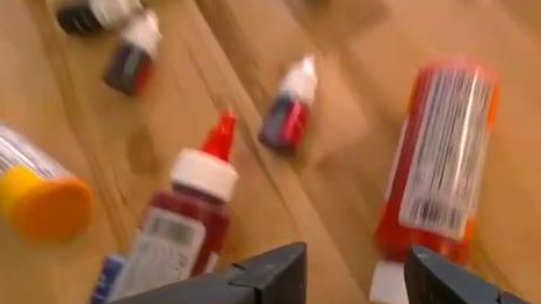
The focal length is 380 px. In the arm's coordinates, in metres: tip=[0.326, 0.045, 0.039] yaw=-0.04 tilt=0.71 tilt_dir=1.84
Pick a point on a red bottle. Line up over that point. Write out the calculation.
Red bottle: at (177, 250)
Spot straight below the gripper: (377, 269)
Offset right in the picture ≈ -0.076 m
Offset up in the picture ≈ 0.008 m
Picture right, in the arm's axes = (cos(yaw), sin(yaw)) = (cos(-0.04), sin(-0.04)) = (0.999, -0.040)
Picture up, in the arm's axes = (-sin(yaw), cos(yaw)) = (0.040, 0.999)
Move = offset right × picture right + offset up × picture up = -0.076 × (0.999, -0.040) + 0.008 × (0.040, 0.999) = (-0.076, 0.011) m
Goal = tip + move = (0.326, 0.045) + (-0.076, 0.011) = (0.250, 0.056) m
Distance to move = √((-0.076)² + 0.011²) = 0.077 m
Lined up before the move (within 0.02 m)? 0.077 ≥ 0.02, so no
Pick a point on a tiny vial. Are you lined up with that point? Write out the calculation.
Tiny vial: at (286, 120)
Spot straight below the gripper: (377, 269)
Offset right in the picture ≈ -0.039 m
Offset up in the picture ≈ 0.069 m
Picture right, in the arm's axes = (cos(yaw), sin(yaw)) = (cos(-0.04), sin(-0.04)) = (0.999, -0.040)
Picture up, in the arm's axes = (-sin(yaw), cos(yaw)) = (0.040, 0.999)
Move = offset right × picture right + offset up × picture up = -0.039 × (0.999, -0.040) + 0.069 × (0.040, 0.999) = (-0.036, 0.070) m
Goal = tip + move = (0.326, 0.045) + (-0.036, 0.070) = (0.290, 0.115) m
Distance to move = √((-0.036)² + 0.070²) = 0.079 m
Lined up (within 0.02 m)? 0.079 ≥ 0.02, so no
